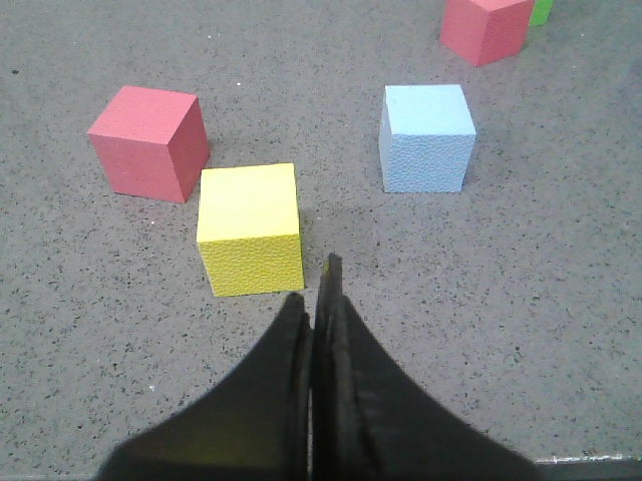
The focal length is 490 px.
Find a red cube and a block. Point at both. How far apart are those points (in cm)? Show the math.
Red cube: pixel (485, 30), depth ~ 47.7 cm
Block: pixel (147, 137), depth ~ 34.1 cm
Difference in the image plane ~ 30.3 cm
Depth difference = 47.7 - 34.1 = 13.6 cm
Distance = sqrt(difference in the image plane**2 + depth difference**2) = sqrt(30.3**2 + 13.6**2) = 33.2 cm
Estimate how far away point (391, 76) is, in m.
0.496
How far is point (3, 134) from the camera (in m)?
0.441
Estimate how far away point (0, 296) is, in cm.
33.0
